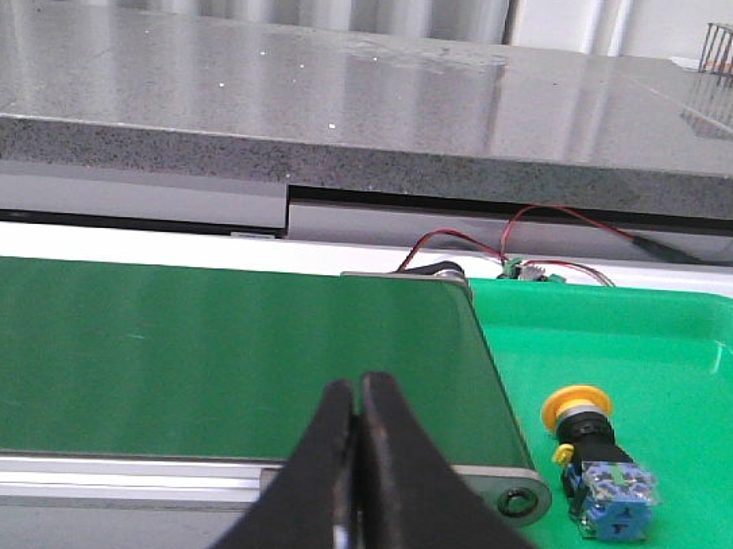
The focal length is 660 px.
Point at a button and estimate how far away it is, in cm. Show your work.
Pixel: (594, 460)
Opposite edges: (580, 384), (624, 541)
Apparent size = sqrt((624 - 580)^2 + (541 - 384)^2) = 163 px
Real size: about 8.0 cm
Distance = focal length * real size / apparent size = 660 * 8.0 / 163 = 32.4 cm
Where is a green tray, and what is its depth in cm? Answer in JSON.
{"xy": [712, 343], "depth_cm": 48.0}
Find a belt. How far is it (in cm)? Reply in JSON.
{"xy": [197, 343], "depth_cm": 31.7}
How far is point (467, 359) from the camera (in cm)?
32.6
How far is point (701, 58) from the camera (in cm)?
108.8
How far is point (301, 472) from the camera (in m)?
0.08
